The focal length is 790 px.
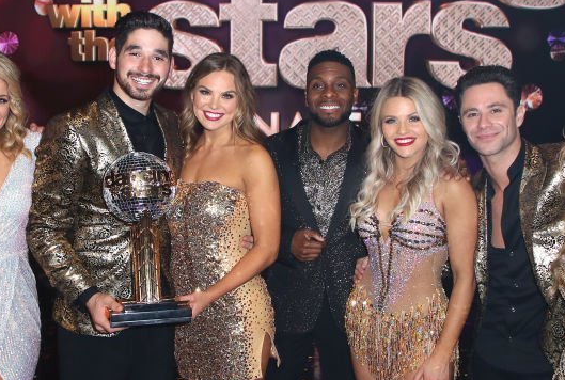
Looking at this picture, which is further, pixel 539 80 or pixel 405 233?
pixel 539 80

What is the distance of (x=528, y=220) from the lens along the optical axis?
2.44 m

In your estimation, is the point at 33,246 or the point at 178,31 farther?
the point at 178,31

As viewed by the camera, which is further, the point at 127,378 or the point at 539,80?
the point at 539,80

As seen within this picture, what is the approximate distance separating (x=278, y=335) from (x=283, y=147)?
2.54 feet

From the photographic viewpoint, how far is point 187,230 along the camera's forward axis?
2.66 meters

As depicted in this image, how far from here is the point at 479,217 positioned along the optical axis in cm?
259

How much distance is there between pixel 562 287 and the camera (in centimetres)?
224

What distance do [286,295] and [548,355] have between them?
1.07 meters

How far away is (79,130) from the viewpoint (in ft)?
8.40

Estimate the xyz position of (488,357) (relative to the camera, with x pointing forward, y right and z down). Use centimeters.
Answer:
(255, 64, 52)

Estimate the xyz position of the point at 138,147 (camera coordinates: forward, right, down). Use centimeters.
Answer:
(265, -49, -14)

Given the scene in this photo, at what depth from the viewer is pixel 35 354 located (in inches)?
99.2

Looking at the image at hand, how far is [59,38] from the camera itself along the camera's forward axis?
23.3 ft

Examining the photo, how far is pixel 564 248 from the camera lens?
2.25m

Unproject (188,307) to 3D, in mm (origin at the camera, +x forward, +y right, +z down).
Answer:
(2424, -290, 363)

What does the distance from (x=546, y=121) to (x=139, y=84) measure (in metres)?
5.61

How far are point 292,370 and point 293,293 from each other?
0.31 meters

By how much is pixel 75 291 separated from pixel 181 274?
37 cm

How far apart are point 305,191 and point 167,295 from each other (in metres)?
0.80

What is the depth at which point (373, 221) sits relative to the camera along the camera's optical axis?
105 inches
